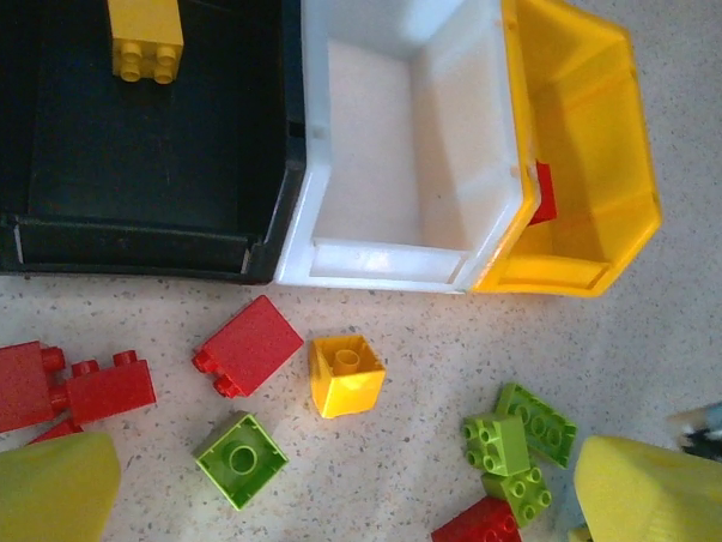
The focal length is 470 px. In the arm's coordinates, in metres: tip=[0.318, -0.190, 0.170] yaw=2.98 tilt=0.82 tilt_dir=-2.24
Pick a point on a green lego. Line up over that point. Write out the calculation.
Green lego: at (241, 458)
Spot straight below the gripper: (201, 416)
Offset right in the picture ≈ 0.016 m
Offset up in the picture ≈ -0.019 m
Picture right, in the arm's axes = (cos(yaw), sin(yaw)) = (cos(2.98), sin(2.98)) = (-0.987, 0.161)
Picture up, in the arm's axes = (-sin(yaw), cos(yaw)) = (-0.161, -0.987)
Move = offset right * picture right + offset up * picture up = 0.016 * (-0.987, 0.161) + (-0.019) * (-0.161, -0.987) = (-0.013, 0.021) m
Goal = tip + move = (0.318, -0.190) + (-0.013, 0.021) = (0.305, -0.169) m
Distance to move = sqrt((-0.013)^2 + 0.021^2) = 0.025 m
Lined up before moving (within 0.02 m)? 0.025 >= 0.02, so no
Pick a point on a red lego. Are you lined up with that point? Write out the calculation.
Red lego: at (258, 341)
Spot straight below the gripper: (201, 416)
Offset right in the picture ≈ 0.019 m
Offset up in the picture ≈ 0.035 m
Picture right, in the arm's axes = (cos(yaw), sin(yaw)) = (cos(2.98), sin(2.98)) = (-0.987, 0.161)
Picture up, in the arm's axes = (-sin(yaw), cos(yaw)) = (-0.161, -0.987)
Move = offset right * picture right + offset up * picture up = 0.019 * (-0.987, 0.161) + 0.035 * (-0.161, -0.987) = (-0.024, -0.031) m
Goal = tip + move = (0.318, -0.190) + (-0.024, -0.031) = (0.294, -0.221) m
Distance to move = sqrt((-0.024)^2 + (-0.031)^2) = 0.039 m
Lined up (within 0.02 m)? 0.039 >= 0.02, so no
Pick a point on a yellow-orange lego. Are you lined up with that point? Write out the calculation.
Yellow-orange lego: at (347, 374)
Spot straight below the gripper: (201, 416)
Offset right in the picture ≈ 0.066 m
Offset up in the picture ≈ 0.021 m
Picture right, in the arm's axes = (cos(yaw), sin(yaw)) = (cos(2.98), sin(2.98)) = (-0.987, 0.161)
Picture up, in the arm's axes = (-sin(yaw), cos(yaw)) = (-0.161, -0.987)
Move = offset right * picture right + offset up * picture up = 0.066 * (-0.987, 0.161) + 0.021 * (-0.161, -0.987) = (-0.069, -0.010) m
Goal = tip + move = (0.318, -0.190) + (-0.069, -0.010) = (0.249, -0.200) m
Distance to move = sqrt((-0.069)^2 + (-0.010)^2) = 0.070 m
Lined up (within 0.02 m)? 0.070 >= 0.02, so no
